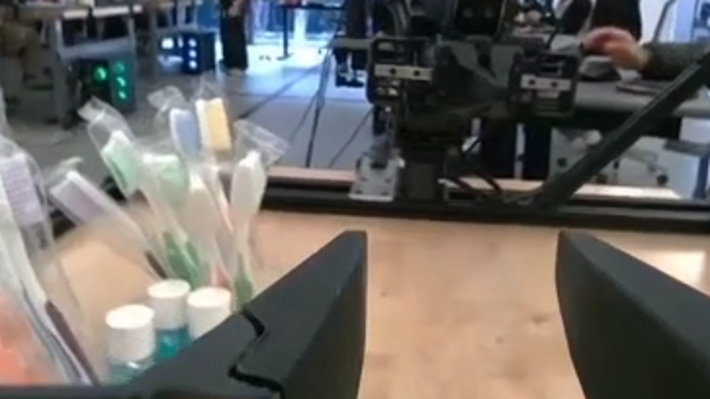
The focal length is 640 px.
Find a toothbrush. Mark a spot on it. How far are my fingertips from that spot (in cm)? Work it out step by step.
Where the fingertips would meet: pixel (459, 251), depth ≈ 11.0 cm
Toothbrush: pixel (6, 171), depth ≈ 26.2 cm
Ahead = object depth - fingertip depth = 26.2 - 11.0 = 15.2 cm
Right of the fingertips ≈ -17.4 cm
Down from the fingertips ≈ -0.6 cm
Total distance = √(ahead² + right² + down²) = √(15.2² + (-17.4)² + (-0.6)²) = 23.1 cm
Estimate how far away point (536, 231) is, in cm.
70.5
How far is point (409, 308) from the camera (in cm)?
52.4
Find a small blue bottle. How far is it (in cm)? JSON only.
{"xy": [171, 311], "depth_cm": 31.5}
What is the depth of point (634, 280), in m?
0.083
